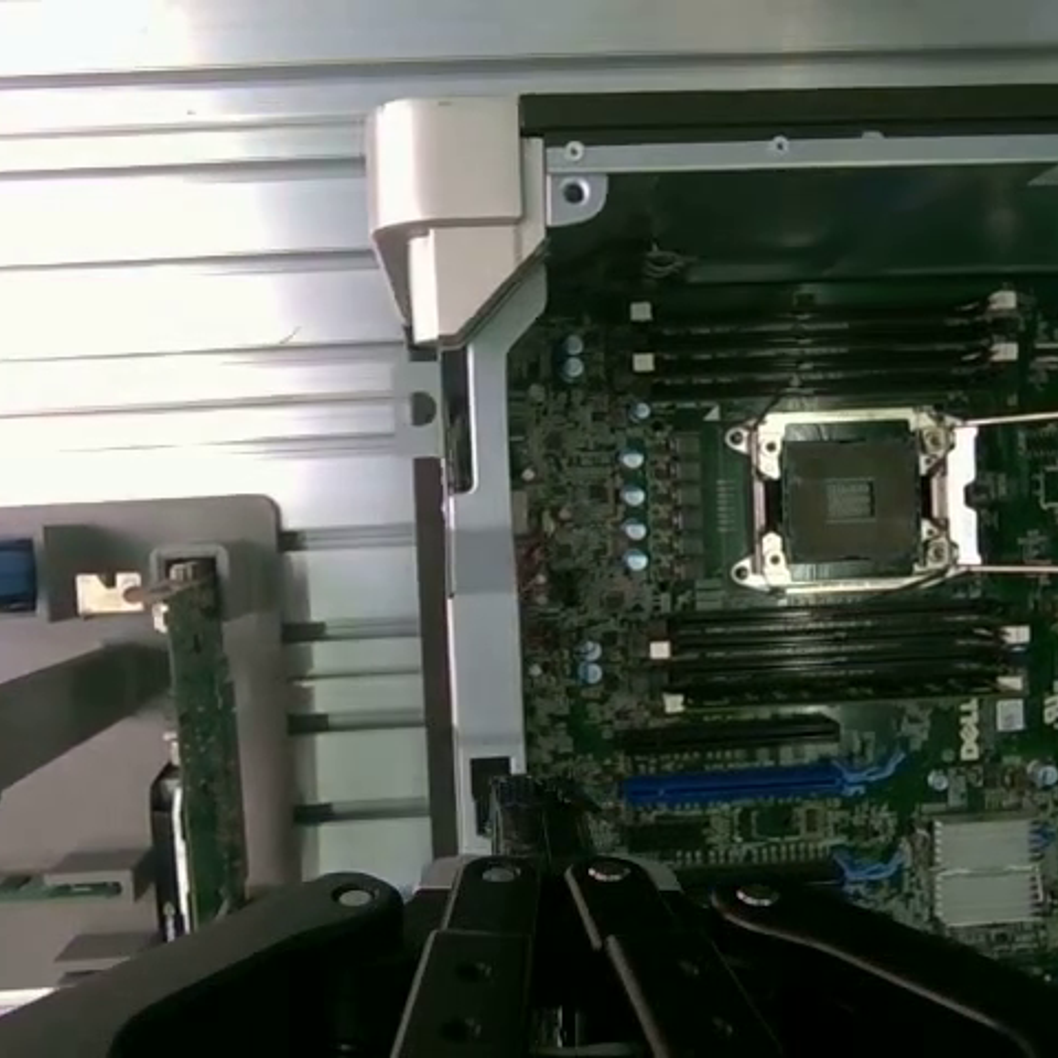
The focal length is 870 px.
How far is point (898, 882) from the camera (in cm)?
36.6
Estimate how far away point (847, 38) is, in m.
0.366
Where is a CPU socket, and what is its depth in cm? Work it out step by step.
Location: (845, 483)
Opposite edges: (752, 503), (944, 497)
Size in the image = √((944 − 752)² + (503 − 497)²) = 192 px
True size ≈ 8.0 cm
Depth = focal length × true size / size in the image = 870 × 8.0 / 192 = 36.2 cm
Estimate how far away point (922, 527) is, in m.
0.360
